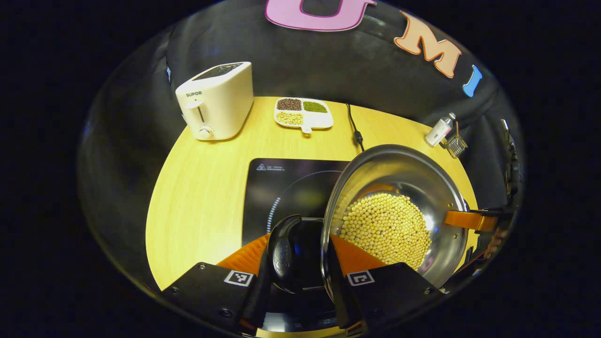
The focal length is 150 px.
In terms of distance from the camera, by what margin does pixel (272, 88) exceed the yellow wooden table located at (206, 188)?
Pixel (272, 88) sits 6.6 inches further back.
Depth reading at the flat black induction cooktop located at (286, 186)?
That's 8.1 inches.
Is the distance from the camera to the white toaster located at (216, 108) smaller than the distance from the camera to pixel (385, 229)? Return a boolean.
false
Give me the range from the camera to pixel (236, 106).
Depth: 10.4 inches.
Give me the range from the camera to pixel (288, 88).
Looks like 16.0 inches.
